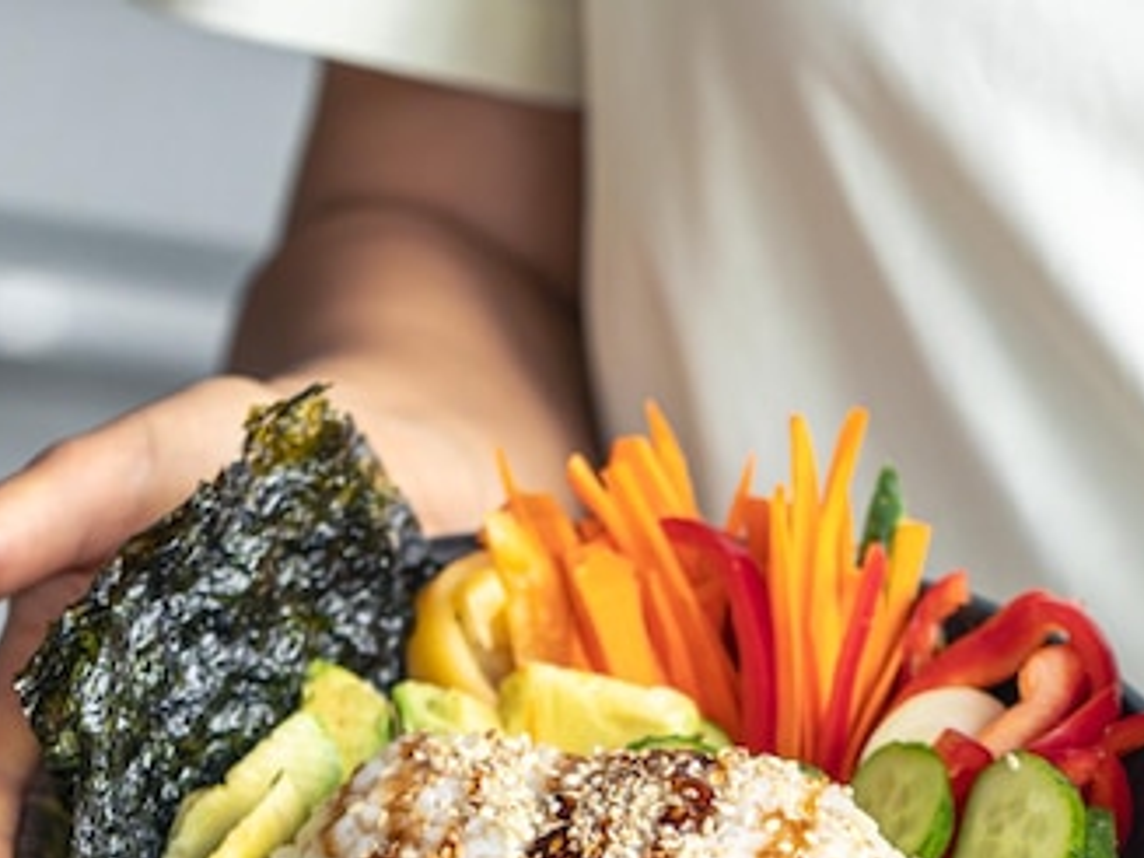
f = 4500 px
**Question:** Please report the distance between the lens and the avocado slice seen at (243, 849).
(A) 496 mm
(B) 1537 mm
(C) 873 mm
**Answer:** (C)

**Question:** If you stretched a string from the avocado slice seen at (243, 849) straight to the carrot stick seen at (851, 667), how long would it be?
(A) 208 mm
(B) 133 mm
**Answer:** (B)

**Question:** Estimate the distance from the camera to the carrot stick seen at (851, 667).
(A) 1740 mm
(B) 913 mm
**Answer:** (B)

